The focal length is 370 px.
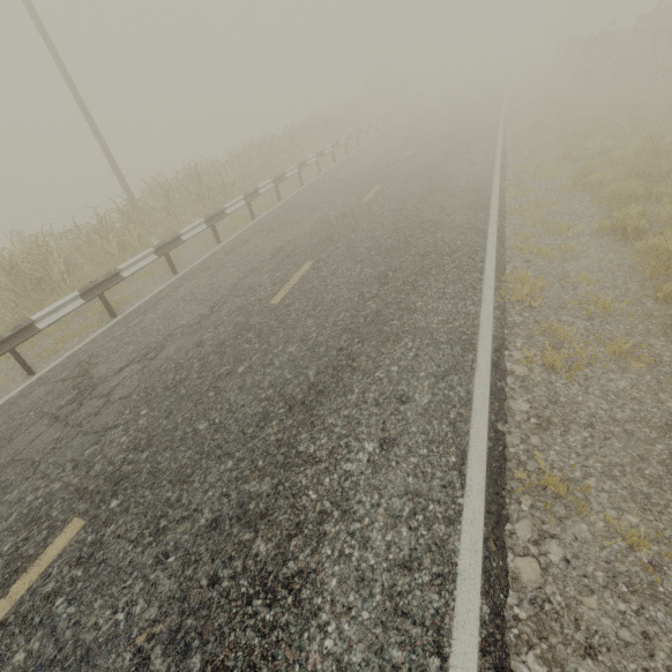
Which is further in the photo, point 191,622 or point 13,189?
point 13,189

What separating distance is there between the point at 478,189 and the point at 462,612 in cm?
1006

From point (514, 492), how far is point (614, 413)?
151 centimetres

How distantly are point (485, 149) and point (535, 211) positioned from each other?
6.99m

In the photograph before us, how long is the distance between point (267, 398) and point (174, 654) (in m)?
2.49

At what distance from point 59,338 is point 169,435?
5.22 m

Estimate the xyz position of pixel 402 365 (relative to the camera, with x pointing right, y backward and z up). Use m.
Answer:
(0.86, -4.81, -0.38)

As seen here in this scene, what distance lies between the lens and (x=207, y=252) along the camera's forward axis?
10746 mm

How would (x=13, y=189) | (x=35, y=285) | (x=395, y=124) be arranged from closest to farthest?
(x=35, y=285) < (x=395, y=124) < (x=13, y=189)

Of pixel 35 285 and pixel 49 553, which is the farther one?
pixel 35 285

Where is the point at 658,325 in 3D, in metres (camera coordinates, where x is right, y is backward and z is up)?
(4.21, -4.82, 0.15)

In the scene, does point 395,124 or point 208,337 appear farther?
point 395,124

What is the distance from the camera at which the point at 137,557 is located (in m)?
3.34

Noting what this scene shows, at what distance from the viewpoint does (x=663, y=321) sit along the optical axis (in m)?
4.85

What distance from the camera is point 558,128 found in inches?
592

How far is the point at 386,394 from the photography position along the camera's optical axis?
4442 mm

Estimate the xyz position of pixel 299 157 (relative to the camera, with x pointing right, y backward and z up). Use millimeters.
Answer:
(-1915, -19067, 9383)

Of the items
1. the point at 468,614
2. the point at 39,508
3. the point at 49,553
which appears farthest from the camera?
the point at 39,508

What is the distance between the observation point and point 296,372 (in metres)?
5.03

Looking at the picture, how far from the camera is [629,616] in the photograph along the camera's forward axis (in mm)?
2610

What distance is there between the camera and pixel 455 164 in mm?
12740
